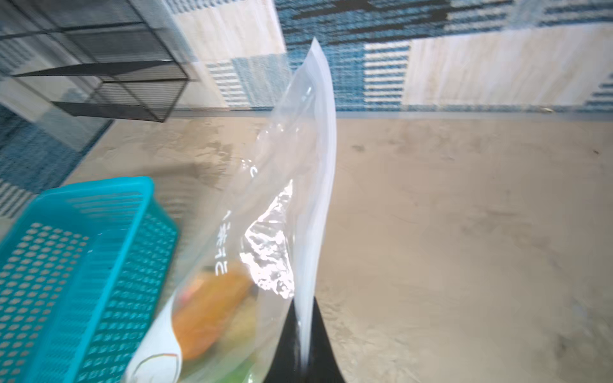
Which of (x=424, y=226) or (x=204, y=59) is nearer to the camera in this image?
(x=424, y=226)

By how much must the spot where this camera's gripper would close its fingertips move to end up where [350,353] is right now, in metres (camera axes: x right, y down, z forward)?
(0.055, 0.127, 0.153)

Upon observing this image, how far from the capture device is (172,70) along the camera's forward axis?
479mm

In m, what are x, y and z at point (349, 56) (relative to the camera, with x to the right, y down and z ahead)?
(0.081, -0.215, 0.374)

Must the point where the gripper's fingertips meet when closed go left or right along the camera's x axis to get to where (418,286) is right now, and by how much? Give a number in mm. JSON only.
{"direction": "right", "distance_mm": 141}

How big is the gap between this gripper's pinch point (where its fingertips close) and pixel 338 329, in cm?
20.5

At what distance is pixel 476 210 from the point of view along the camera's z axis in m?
0.288

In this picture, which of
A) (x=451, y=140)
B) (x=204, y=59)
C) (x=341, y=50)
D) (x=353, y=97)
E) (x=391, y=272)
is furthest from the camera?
(x=204, y=59)

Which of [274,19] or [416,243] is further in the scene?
[274,19]

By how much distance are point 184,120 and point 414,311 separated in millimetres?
612

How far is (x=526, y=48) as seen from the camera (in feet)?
0.972

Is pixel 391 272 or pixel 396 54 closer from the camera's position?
pixel 391 272

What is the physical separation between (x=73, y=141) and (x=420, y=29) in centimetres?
89.7

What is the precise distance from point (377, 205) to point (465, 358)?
183 millimetres

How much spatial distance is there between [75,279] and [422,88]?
69.7 centimetres

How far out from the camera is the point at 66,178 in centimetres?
56.7

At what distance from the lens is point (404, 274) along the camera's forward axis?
27.2 centimetres

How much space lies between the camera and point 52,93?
571 mm

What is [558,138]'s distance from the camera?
30.8 centimetres

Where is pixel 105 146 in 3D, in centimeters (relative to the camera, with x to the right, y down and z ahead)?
(-54.6, -10.8, 59.7)

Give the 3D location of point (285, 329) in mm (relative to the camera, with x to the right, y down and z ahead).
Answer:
(-6, 45, 74)

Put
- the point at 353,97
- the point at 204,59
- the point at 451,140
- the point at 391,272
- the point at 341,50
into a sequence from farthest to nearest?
the point at 204,59, the point at 353,97, the point at 341,50, the point at 451,140, the point at 391,272

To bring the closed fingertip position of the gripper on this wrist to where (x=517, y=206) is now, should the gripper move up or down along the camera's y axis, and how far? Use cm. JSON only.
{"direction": "up", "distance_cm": 2.8}

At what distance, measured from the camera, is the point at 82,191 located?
1.148 ft

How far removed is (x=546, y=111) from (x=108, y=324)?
664mm

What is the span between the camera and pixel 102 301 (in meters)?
0.234

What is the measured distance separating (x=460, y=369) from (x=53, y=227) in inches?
24.64
